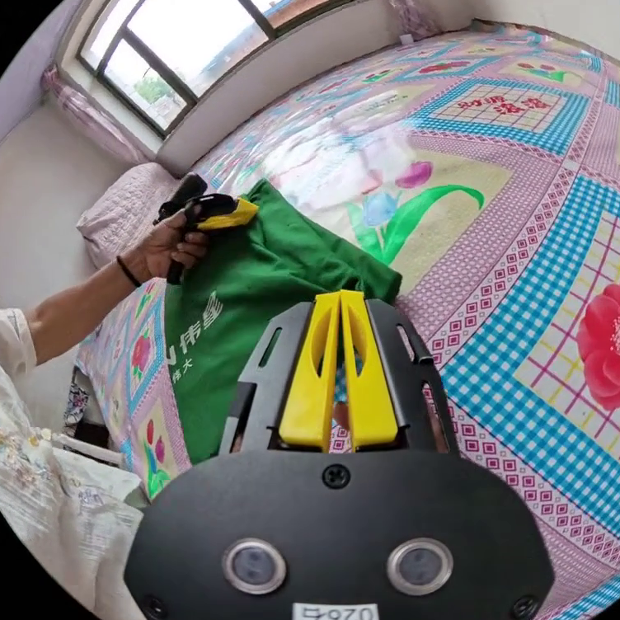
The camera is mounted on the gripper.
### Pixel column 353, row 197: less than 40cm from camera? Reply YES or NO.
YES.

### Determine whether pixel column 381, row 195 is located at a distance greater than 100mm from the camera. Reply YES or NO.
YES.

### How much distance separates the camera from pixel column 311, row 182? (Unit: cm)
Roughly 38cm.

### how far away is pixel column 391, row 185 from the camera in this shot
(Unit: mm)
Roughly 257mm.

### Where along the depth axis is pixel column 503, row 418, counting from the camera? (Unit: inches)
Roughly 4in.

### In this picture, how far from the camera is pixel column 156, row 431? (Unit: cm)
Roughly 39cm.

